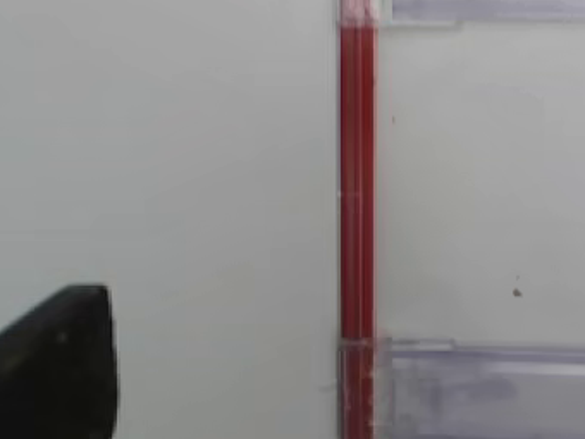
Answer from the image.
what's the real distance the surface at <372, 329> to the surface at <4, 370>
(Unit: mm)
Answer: About 188 millimetres.
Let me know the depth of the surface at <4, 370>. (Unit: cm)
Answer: About 9.5 centimetres.
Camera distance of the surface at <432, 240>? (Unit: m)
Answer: About 0.262 metres.
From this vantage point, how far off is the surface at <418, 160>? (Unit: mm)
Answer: About 256 millimetres.
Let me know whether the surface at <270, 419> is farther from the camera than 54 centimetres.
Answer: Nope.
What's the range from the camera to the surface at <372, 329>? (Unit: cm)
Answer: About 27.4 centimetres.
